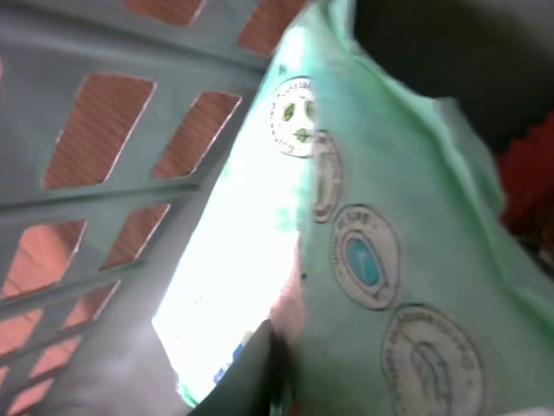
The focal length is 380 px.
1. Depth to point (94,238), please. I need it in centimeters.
9.5
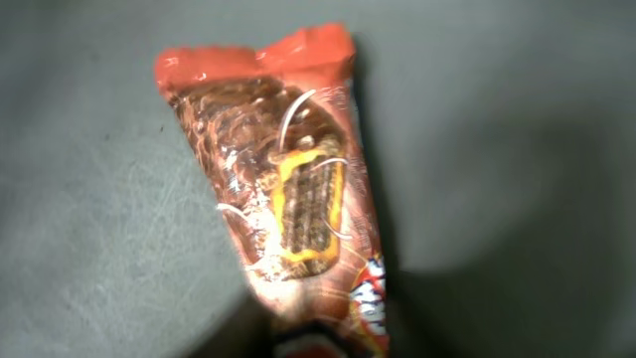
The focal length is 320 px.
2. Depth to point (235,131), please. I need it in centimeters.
7.9
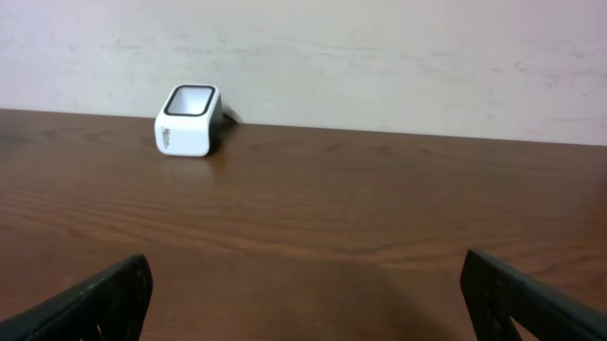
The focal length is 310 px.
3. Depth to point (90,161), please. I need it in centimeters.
48.0
